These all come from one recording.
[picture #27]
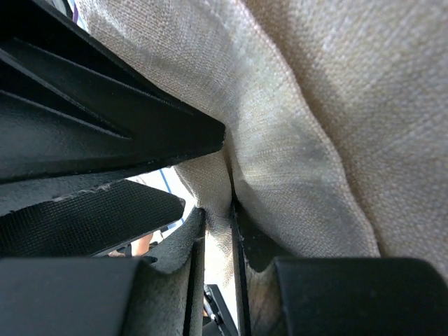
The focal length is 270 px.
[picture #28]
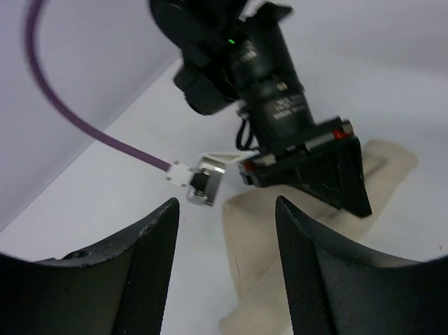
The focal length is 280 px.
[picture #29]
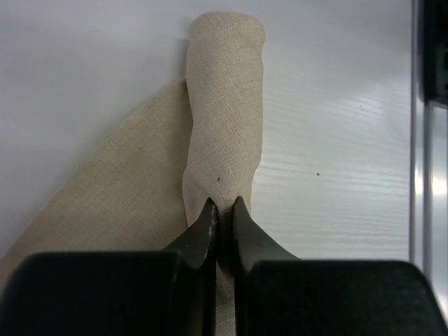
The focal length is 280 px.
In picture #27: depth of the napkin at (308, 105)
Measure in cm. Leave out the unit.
7.2
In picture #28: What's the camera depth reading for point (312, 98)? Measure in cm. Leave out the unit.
42.3
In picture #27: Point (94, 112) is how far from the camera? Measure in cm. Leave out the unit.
8.0
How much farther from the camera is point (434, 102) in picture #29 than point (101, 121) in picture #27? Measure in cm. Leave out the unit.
16.6
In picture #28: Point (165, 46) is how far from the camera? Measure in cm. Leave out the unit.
65.3
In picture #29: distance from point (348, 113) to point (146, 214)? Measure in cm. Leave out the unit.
16.9
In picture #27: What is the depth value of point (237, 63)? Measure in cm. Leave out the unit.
8.3
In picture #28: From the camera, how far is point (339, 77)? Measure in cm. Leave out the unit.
42.5
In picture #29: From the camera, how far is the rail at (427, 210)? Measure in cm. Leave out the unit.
23.0
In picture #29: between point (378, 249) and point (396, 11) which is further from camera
point (396, 11)
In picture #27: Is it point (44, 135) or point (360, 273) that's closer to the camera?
point (360, 273)
